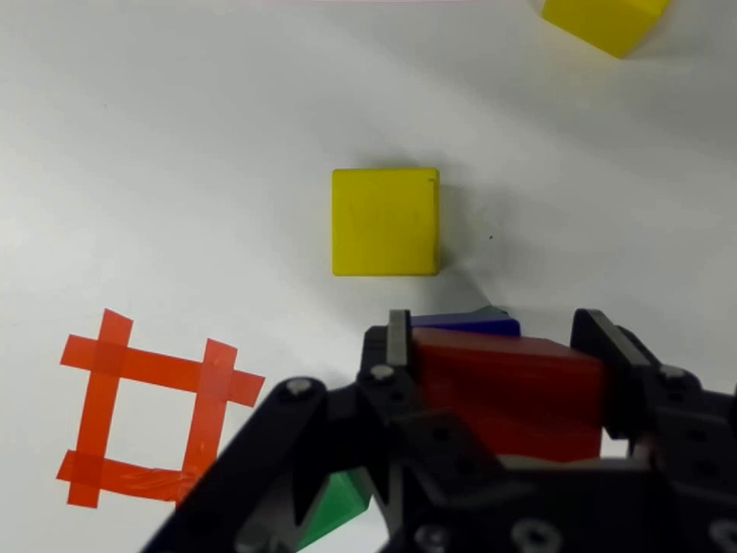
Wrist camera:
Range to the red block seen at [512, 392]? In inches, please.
5.5 in
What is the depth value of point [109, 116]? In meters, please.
0.308 m
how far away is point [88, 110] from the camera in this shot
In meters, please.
0.309 m
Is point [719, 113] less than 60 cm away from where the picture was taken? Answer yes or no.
yes
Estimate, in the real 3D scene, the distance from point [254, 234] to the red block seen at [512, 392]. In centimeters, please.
19.6 cm
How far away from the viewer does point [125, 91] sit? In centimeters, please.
30.6 cm
